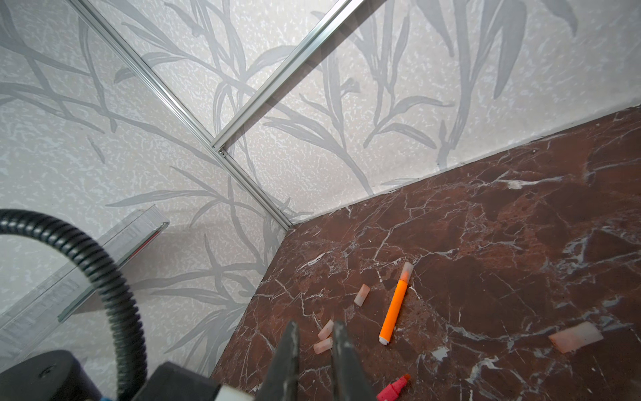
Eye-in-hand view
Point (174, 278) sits 63.1 centimeters from the camera.
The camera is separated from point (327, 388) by 6.1 centimeters.
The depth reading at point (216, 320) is 67.6 centimeters.
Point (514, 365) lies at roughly 24.2 centimeters from the camera.
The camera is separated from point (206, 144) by 78.2 centimeters.
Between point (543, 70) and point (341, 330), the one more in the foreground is point (341, 330).
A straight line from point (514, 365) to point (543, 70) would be 44.8 centimeters long.
